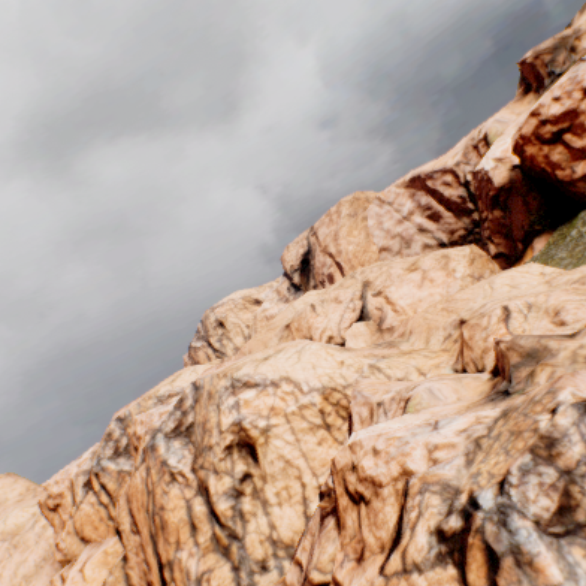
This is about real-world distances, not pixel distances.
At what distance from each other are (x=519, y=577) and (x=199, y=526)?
23.6 meters

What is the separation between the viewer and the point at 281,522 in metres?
26.1

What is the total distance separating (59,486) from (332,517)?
40.9 meters

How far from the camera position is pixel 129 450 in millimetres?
45141

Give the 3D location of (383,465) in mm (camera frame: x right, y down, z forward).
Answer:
(2626, 4976, 13396)

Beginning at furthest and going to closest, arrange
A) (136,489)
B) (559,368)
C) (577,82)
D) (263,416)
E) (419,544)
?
(577,82) > (136,489) > (263,416) > (559,368) > (419,544)

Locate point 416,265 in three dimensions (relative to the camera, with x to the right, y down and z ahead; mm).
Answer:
(11844, -2554, 44683)

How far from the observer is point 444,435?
1256 centimetres

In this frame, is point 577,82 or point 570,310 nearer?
point 570,310

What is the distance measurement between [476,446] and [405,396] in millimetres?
11783

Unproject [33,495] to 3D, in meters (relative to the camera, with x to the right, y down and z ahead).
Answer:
(-29.17, 23.15, 56.66)

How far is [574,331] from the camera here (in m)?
21.1

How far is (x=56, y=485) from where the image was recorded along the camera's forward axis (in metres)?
48.7

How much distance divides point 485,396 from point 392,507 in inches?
405

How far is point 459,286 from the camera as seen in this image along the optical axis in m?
41.4

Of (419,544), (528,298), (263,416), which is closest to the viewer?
(419,544)

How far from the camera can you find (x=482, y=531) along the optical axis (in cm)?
903

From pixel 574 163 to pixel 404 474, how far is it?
4244cm

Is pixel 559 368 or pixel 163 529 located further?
pixel 163 529

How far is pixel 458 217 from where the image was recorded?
6997 cm

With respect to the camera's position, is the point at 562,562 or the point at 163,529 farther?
the point at 163,529

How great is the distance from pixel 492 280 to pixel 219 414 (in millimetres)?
20973

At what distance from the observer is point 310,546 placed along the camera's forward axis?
19.1 meters
